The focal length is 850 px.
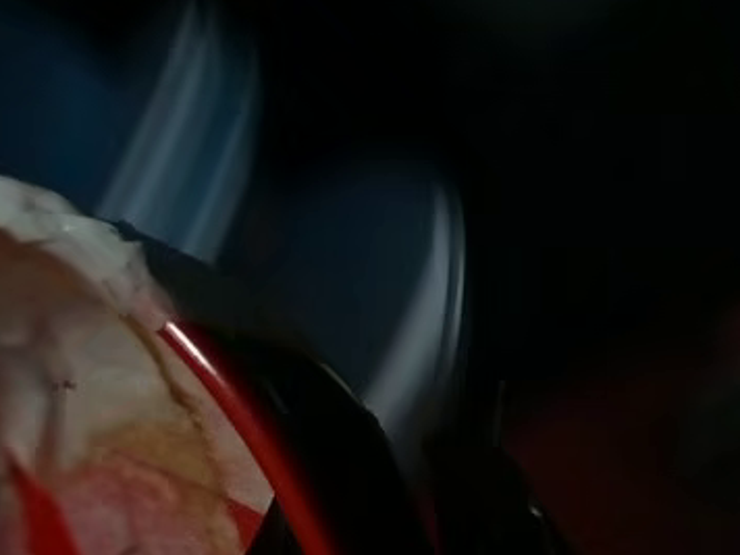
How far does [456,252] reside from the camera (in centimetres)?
28.6

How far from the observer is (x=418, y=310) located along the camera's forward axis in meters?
0.279

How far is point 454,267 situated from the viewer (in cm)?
28.3

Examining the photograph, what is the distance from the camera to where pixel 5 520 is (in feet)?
0.457

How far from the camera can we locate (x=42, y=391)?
0.444ft

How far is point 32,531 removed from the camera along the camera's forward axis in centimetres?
13.9

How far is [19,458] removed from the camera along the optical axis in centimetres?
13.7

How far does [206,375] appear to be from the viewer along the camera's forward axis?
2.50 inches
